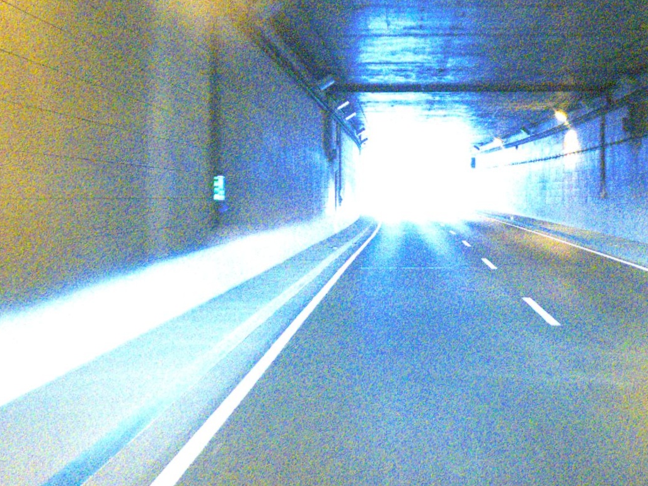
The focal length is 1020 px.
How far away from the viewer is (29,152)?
7012 millimetres

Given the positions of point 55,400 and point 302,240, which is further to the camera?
point 302,240

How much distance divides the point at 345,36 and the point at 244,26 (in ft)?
19.5

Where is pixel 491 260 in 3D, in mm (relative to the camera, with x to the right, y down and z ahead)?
(3852, 387, 23219)

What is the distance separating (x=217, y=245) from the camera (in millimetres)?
13895

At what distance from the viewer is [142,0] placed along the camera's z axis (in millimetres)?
10006

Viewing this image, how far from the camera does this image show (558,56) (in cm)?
2406

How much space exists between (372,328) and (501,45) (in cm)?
1233

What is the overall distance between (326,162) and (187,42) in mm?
19489

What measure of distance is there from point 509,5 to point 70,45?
11.3 m

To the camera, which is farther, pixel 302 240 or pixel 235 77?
pixel 302 240

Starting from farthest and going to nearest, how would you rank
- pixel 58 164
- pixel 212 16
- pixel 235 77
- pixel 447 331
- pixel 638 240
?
pixel 638 240 > pixel 235 77 > pixel 212 16 > pixel 447 331 > pixel 58 164

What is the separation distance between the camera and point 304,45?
2255cm

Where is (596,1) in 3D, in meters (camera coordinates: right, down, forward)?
(4.70, -3.97, 17.10)

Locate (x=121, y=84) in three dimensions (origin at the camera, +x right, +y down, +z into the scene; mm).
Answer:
(-1807, -1362, 9269)

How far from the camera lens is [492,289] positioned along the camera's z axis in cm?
1633

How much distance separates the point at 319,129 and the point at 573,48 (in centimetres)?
859

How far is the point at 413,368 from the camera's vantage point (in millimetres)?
9104

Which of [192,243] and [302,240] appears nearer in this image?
[192,243]

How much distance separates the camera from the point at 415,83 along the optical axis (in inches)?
1192

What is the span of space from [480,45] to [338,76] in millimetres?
6820

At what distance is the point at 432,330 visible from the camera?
11.6 meters

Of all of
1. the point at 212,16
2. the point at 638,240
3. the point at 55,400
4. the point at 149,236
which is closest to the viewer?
the point at 55,400
